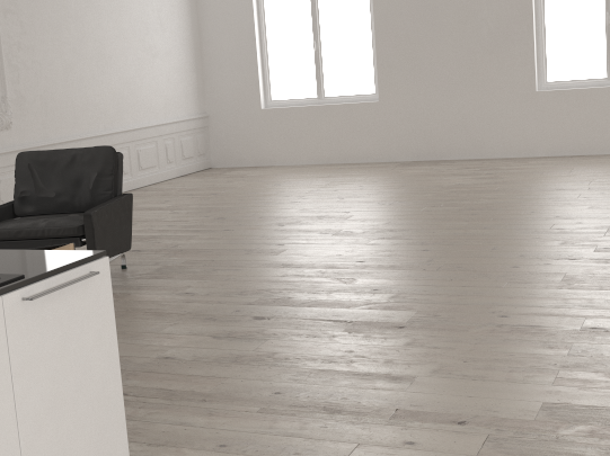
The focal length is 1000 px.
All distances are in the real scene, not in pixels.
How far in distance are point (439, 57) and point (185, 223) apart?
5069mm

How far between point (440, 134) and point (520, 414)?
9505 millimetres

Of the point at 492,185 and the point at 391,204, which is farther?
the point at 492,185

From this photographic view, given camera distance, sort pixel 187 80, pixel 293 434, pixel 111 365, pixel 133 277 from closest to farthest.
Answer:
1. pixel 111 365
2. pixel 293 434
3. pixel 133 277
4. pixel 187 80

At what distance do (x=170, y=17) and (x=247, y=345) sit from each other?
30.0 feet

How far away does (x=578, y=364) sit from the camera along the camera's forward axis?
4.69 m

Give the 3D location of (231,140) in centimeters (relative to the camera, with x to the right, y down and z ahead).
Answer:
(-107, -128, 1451)

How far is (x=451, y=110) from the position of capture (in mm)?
13238

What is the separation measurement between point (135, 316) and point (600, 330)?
2674mm

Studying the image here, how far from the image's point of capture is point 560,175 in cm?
1106

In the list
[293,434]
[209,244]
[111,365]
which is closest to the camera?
[111,365]

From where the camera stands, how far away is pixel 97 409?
3344mm

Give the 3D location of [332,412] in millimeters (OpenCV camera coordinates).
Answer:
(111, 779, 4240)

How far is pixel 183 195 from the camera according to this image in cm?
1177

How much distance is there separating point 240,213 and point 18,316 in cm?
707

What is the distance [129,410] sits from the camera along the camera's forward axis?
441cm

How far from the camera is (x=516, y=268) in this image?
264 inches

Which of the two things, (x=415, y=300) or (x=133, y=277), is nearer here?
(x=415, y=300)

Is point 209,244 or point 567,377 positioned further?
point 209,244

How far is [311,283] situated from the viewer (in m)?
6.68

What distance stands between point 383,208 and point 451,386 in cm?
522

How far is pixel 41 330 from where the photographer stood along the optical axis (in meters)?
3.06

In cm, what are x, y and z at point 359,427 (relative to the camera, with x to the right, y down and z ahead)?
(21, 80, 406)
